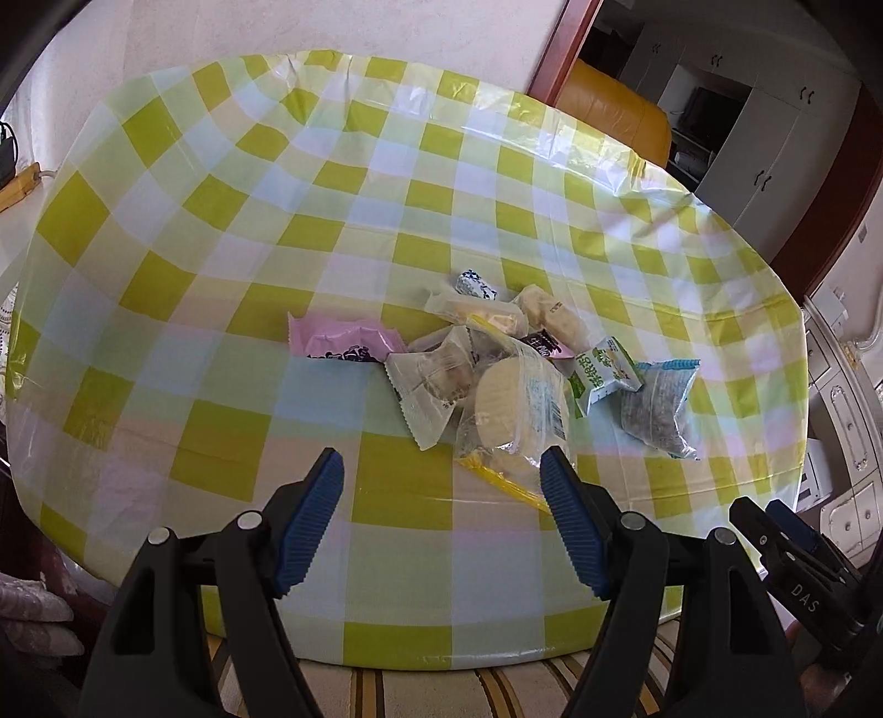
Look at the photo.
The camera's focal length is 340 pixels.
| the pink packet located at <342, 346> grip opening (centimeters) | 2.4 |
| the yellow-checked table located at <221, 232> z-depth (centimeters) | 25.1 |
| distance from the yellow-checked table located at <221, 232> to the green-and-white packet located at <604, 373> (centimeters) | 35.8 |
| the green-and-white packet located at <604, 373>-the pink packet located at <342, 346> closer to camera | pink packet |
